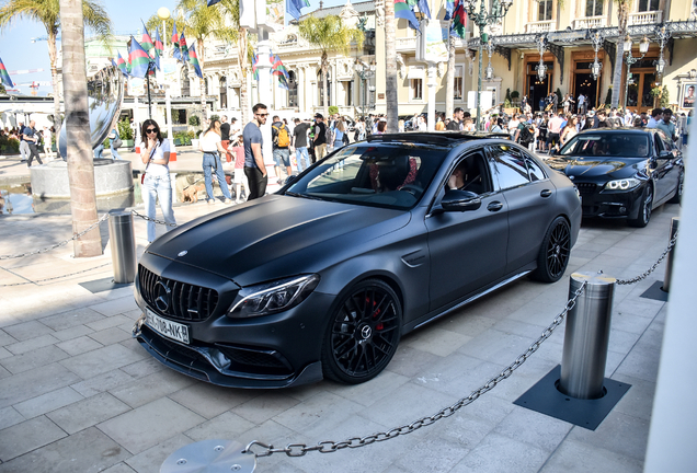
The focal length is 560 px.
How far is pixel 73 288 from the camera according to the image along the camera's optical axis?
20.7ft

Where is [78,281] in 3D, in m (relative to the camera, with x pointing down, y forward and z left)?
(0.53, 6.56, 3.15)

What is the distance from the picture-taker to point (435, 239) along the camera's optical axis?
174 inches

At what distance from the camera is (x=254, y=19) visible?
30.6 feet

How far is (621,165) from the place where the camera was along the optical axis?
9.26 m

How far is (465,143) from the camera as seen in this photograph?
5.13 m

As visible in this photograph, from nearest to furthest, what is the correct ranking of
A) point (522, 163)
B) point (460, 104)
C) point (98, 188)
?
point (522, 163) < point (98, 188) < point (460, 104)

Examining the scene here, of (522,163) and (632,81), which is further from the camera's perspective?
(632,81)

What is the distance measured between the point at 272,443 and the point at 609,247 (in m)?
6.55

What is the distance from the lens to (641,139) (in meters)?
9.89

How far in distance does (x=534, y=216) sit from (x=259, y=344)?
3385 mm

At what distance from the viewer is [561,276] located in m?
6.52

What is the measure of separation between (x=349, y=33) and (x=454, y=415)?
46296mm

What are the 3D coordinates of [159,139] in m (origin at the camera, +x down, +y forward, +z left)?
(-1.30, 7.55, 2.54)

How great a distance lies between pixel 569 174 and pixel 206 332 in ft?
24.7

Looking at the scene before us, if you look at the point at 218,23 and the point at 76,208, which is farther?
the point at 218,23

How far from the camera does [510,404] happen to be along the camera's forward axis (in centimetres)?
377

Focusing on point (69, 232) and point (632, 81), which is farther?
point (632, 81)

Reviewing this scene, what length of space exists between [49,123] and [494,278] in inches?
1552

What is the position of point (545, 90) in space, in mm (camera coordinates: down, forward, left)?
(-10974, 42188, -14755)

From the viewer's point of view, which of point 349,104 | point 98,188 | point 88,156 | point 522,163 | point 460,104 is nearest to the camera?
point 522,163

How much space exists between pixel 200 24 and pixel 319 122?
68.2ft

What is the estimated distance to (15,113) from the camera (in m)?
39.5
